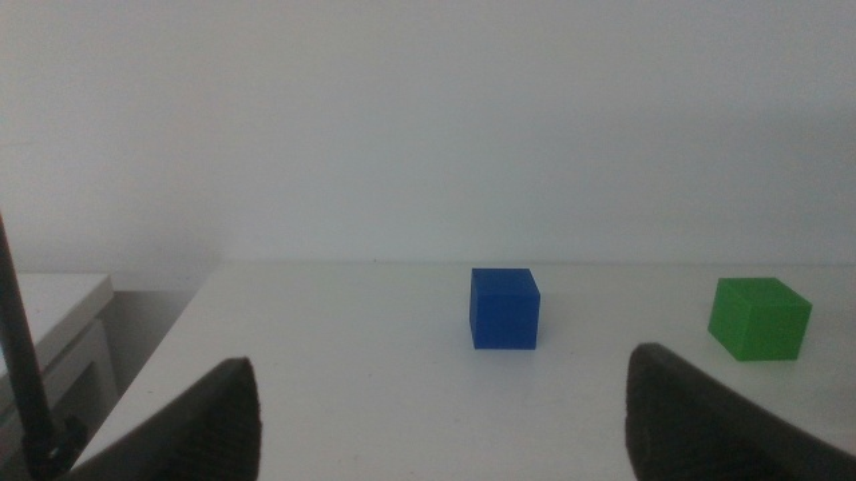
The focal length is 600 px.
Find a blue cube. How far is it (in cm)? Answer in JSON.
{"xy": [504, 307], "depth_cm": 48.4}
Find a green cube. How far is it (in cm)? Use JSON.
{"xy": [760, 318], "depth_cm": 47.1}
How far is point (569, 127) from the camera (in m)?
0.605
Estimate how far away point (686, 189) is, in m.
0.630
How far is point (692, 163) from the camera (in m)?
0.620
